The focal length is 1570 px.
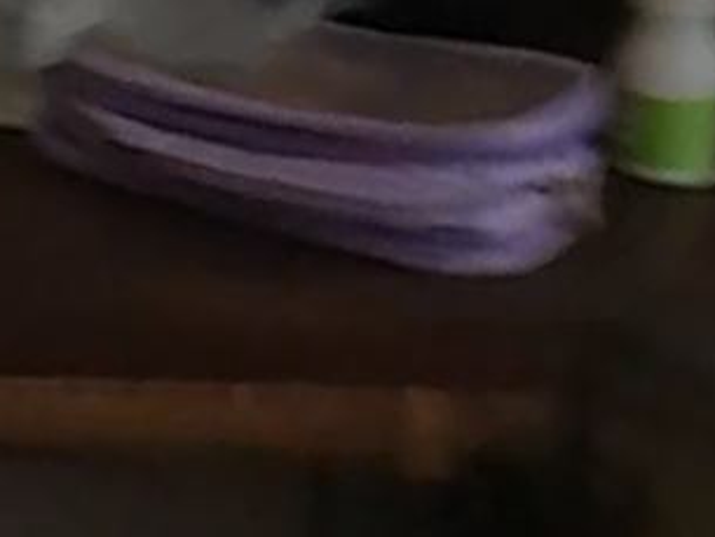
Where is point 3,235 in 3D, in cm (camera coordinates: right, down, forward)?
(-14.4, -1.3, 62.9)

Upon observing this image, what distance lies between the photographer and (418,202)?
537 millimetres

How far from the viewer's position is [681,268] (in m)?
0.636

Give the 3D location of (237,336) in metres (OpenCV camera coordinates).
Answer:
(-0.047, 0.027, 0.620)

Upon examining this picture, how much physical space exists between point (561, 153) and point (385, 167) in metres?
0.059

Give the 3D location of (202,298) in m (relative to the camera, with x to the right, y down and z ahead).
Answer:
(-0.060, 0.012, 0.612)

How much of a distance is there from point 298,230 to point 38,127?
0.144m

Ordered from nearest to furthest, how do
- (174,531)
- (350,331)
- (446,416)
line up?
1. (350,331)
2. (446,416)
3. (174,531)

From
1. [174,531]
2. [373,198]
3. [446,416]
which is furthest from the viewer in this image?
[174,531]

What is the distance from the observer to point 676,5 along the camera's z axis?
58.2cm

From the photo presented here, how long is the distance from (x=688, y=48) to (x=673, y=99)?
20 millimetres

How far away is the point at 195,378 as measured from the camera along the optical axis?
2.141 feet

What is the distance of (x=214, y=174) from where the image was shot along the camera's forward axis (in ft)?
1.868

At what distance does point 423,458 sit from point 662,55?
0.698 ft

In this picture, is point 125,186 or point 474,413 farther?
point 474,413

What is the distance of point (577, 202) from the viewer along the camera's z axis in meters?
0.556

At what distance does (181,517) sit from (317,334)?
1.843ft

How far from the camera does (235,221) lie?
0.566 metres

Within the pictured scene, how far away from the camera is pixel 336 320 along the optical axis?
0.597 m

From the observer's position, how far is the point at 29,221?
0.625 metres

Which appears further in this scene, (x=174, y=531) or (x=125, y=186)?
(x=174, y=531)

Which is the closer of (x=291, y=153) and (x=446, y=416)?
(x=291, y=153)

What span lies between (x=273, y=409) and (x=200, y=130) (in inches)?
6.11
